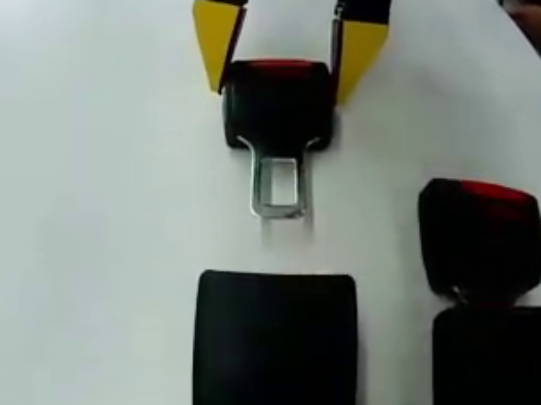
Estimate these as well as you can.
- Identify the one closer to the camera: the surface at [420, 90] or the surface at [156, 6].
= surface at [420, 90]
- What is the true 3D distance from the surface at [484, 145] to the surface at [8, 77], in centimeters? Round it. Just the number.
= 32
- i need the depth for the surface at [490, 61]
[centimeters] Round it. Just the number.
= 23
